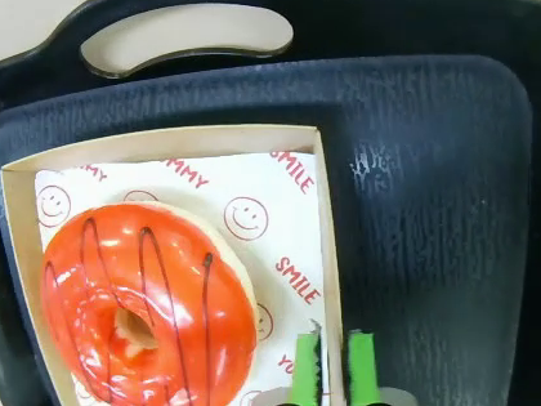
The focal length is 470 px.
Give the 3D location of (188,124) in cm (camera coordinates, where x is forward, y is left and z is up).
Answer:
(17.8, 3.2, 3.0)

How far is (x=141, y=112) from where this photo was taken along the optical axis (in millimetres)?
182

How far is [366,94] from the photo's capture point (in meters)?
0.159

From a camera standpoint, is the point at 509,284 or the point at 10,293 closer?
the point at 509,284

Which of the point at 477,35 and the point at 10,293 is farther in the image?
the point at 10,293

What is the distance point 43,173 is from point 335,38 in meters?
0.137

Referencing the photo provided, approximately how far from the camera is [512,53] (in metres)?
0.139

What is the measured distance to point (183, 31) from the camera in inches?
6.66

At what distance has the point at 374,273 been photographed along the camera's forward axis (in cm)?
17.3

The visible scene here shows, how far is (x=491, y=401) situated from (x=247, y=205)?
13.3cm

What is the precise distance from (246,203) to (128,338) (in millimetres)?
69

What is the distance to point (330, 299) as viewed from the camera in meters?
0.156

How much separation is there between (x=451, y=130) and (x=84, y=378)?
169 mm

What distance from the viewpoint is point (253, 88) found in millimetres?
169

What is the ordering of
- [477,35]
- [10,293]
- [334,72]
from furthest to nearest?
1. [10,293]
2. [334,72]
3. [477,35]

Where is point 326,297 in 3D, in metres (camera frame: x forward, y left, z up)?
(0.158, -0.019, -0.032)

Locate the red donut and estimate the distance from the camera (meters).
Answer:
(147, 311), 0.151 meters

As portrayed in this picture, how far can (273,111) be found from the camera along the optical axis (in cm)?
16.9
